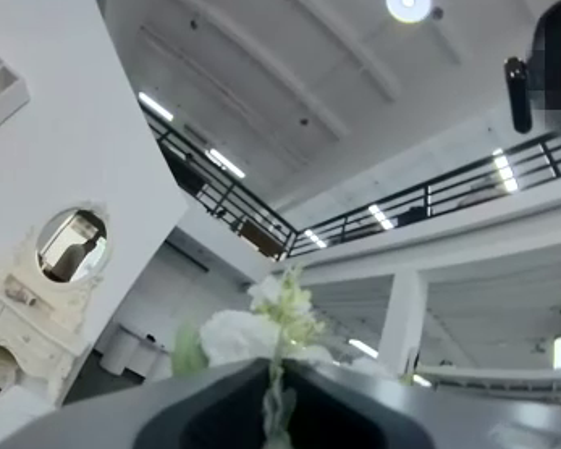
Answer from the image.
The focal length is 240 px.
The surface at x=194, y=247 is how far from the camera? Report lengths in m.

approximately 4.14 metres

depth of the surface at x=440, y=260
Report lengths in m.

approximately 1.84 metres

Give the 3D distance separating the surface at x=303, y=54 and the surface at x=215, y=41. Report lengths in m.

approximately 1.97 metres

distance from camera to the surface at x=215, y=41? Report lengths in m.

approximately 4.73 metres

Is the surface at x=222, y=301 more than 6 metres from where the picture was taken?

no

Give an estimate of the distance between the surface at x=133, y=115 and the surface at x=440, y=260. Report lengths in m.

approximately 2.93 metres

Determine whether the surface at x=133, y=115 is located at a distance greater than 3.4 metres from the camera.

no

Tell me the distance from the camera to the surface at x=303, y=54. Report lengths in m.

approximately 4.63 metres

